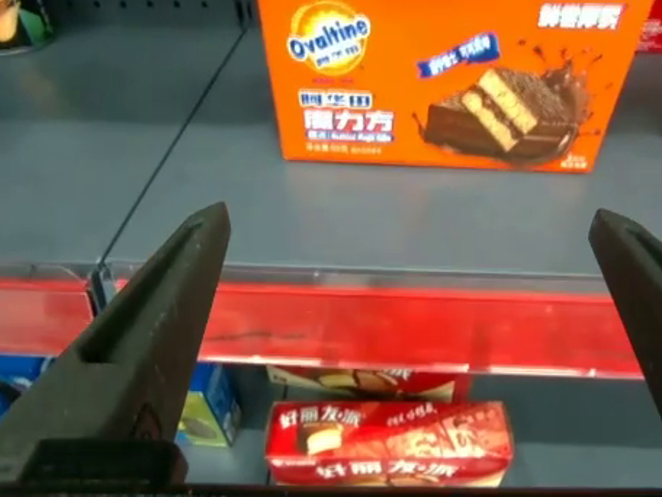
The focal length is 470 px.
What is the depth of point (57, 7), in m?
0.442
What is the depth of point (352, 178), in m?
0.279
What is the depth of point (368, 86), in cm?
25.7
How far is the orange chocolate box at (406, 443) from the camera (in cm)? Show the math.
True size ~ 25.9 cm
Edge pixels: (267, 443), (511, 443)
Size in the image = 511 - 267 = 244 px
Depth = focal length * true size / size in the image = 470 * 25.9 / 244 = 49.9 cm
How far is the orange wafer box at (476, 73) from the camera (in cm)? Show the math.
True size ~ 18.4 cm
Edge pixels: (270, 73), (626, 73)
Size in the image = 626 - 270 = 356 px
Depth = focal length * true size / size in the image = 470 * 18.4 / 356 = 24.3 cm
